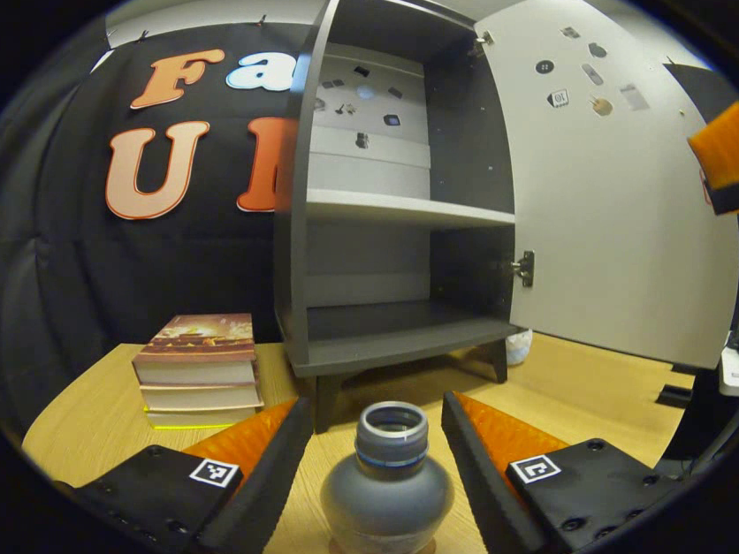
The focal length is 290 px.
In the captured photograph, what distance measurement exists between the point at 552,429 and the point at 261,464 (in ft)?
1.327

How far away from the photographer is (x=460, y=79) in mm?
489

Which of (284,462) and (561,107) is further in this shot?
(561,107)

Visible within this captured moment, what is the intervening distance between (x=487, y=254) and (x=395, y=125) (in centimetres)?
41.7

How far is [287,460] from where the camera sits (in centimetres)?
9.6

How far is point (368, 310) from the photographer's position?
562mm

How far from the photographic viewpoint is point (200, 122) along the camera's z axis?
541 mm

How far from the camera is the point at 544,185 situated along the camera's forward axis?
0.356 metres

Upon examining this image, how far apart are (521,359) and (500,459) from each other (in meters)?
0.532

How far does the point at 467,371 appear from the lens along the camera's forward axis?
0.520 metres

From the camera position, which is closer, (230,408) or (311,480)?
(311,480)

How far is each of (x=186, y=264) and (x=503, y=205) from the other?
71.0 cm

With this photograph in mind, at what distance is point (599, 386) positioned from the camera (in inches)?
14.52

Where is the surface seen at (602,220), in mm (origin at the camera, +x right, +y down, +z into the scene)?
(307, -84, 273)

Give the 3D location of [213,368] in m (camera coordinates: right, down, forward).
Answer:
(-0.198, 0.131, 0.303)

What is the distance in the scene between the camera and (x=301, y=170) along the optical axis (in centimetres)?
26.2

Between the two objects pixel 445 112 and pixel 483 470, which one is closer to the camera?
pixel 483 470

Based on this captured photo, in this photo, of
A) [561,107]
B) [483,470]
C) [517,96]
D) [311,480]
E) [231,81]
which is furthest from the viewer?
[231,81]

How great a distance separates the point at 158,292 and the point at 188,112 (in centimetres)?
55.5

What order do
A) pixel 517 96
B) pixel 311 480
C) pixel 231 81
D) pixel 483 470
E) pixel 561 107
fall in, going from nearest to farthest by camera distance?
pixel 483 470 < pixel 311 480 < pixel 561 107 < pixel 517 96 < pixel 231 81

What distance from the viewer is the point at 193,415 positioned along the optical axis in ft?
0.942

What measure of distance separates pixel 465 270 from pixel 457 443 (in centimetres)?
47.3

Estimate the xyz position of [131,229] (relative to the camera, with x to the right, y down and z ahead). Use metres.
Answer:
(-0.611, -0.137, 0.525)
